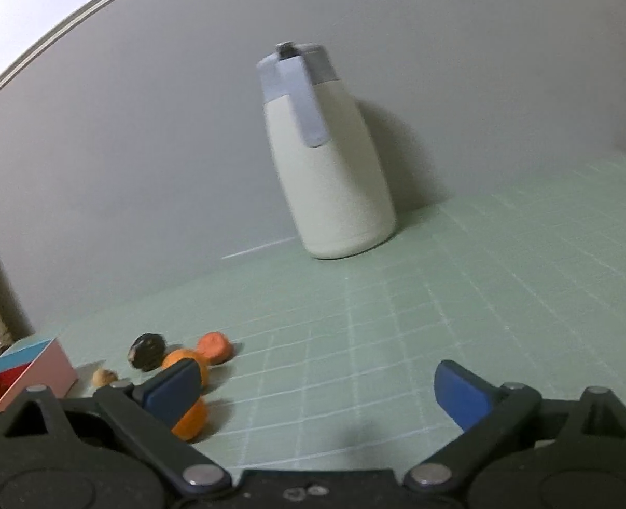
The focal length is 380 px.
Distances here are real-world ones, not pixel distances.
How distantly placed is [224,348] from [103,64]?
550mm

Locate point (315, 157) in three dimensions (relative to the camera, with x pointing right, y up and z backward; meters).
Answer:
(0.003, 0.111, -0.435)

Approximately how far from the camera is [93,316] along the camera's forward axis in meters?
0.640

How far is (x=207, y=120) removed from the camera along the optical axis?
567 mm

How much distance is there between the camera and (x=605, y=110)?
1.612ft

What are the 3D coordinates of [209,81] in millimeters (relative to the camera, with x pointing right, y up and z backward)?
(-161, 271, -547)

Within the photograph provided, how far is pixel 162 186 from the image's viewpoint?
0.607 m

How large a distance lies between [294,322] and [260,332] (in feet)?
0.118

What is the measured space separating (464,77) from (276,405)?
52.0 cm

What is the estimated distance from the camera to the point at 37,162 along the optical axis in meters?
0.610

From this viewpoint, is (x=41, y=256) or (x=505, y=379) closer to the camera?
(x=505, y=379)

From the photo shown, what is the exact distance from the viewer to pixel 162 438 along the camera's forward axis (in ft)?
0.219

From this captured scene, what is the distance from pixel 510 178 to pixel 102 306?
30.69 inches

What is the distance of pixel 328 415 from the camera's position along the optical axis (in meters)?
0.226

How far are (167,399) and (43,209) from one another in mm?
743

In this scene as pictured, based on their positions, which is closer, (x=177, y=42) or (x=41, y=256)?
(x=177, y=42)

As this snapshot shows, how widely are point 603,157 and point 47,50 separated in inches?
40.55

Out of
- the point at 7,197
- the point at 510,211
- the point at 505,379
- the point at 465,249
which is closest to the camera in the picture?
the point at 505,379

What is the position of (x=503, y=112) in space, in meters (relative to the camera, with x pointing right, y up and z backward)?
(0.294, 0.223, -0.520)

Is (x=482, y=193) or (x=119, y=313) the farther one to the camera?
(x=119, y=313)

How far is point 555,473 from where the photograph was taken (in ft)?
0.157

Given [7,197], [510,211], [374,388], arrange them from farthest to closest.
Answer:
1. [7,197]
2. [510,211]
3. [374,388]

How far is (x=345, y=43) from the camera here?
0.513 m
